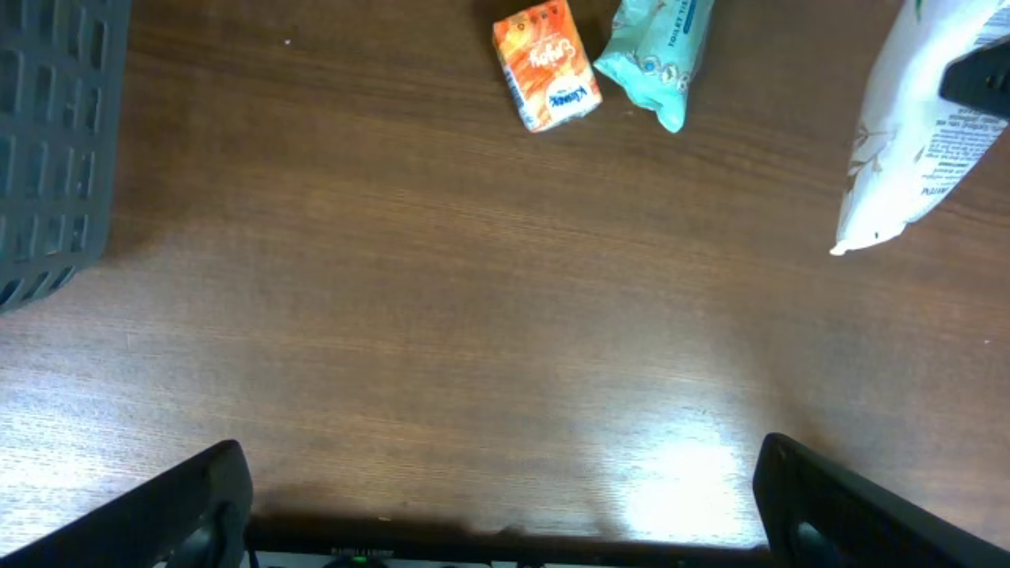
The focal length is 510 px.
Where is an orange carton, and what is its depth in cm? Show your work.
Location: (538, 44)
Endpoints: (506, 80), (583, 51)
Size in pixels = sqrt((583 - 506)**2 + (80 - 51)**2) = 82 px
True size ~ 5.5 cm
Depth = focal length * true size / size in pixels = 510 * 5.5 / 82 = 34.2 cm
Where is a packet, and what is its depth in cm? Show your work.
Location: (650, 60)
Endpoints: (608, 43), (697, 67)
Size in pixels = sqrt((697 - 608)**2 + (67 - 43)**2) = 92 px
True size ~ 6.2 cm
Depth = focal length * true size / size in pixels = 510 * 6.2 / 92 = 34.4 cm
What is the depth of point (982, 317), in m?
0.456
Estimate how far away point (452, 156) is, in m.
0.369
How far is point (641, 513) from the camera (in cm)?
42.8
